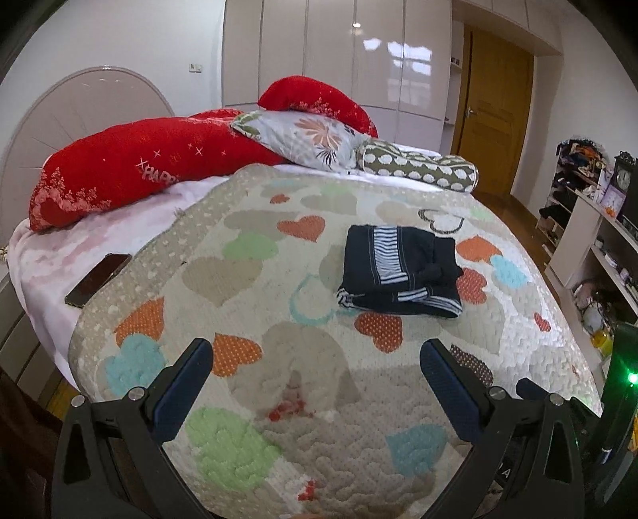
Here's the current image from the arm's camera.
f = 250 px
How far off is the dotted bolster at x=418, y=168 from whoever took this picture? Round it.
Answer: 0.69 meters, roughly.
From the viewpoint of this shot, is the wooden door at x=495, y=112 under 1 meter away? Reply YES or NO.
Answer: NO
